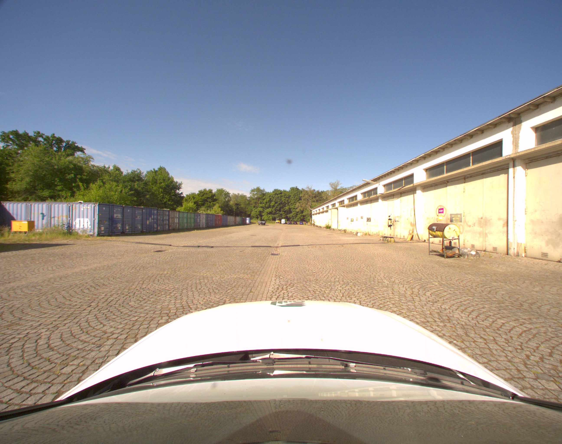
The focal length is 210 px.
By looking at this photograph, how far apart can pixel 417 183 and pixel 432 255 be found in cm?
708

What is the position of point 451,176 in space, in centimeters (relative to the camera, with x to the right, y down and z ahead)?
(902, -237, 1136)

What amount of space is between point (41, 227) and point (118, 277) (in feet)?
56.5

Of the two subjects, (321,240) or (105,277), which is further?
(321,240)

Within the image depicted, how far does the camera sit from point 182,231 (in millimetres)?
26524

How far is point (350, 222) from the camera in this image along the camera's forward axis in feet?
98.9

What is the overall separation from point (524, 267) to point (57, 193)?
49743mm

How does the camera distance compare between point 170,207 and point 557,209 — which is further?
point 170,207

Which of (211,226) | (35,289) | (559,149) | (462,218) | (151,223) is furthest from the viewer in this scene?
(211,226)

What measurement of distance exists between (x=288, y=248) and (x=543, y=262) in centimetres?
989

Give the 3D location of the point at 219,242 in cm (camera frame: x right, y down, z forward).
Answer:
(-465, 151, 1491)

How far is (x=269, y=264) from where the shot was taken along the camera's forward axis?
7794 mm

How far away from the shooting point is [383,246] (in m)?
12.0

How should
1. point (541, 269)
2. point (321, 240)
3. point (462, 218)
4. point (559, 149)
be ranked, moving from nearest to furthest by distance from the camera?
point (541, 269) → point (559, 149) → point (462, 218) → point (321, 240)

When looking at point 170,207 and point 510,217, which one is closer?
point 510,217

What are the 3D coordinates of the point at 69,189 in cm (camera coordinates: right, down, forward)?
(-3606, -521, 3522)

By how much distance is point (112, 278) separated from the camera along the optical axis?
211 inches

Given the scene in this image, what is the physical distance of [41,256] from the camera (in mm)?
8397

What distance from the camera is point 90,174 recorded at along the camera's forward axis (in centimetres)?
3908

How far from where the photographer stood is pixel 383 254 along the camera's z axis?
30.3 feet

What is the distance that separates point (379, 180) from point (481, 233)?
11468 millimetres

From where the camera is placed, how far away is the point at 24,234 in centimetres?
1442

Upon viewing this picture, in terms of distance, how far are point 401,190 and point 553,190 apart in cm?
938
